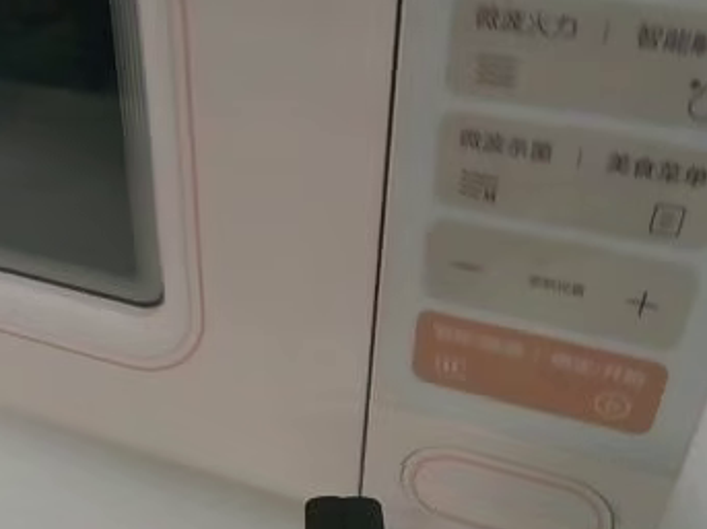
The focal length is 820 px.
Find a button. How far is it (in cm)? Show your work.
Location: (510, 503)
Edge pixels: (405, 469), (611, 528)
Size in the image = √((611 − 405)² + (528 − 469)²) = 214 px
Real size ≈ 5.7 cm
Distance from the camera = focal length × real size ÷ size in the image = 820 × 5.7 ÷ 214 = 21.8 cm
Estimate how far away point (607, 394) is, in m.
0.194
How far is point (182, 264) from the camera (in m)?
0.224
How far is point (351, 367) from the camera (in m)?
0.218
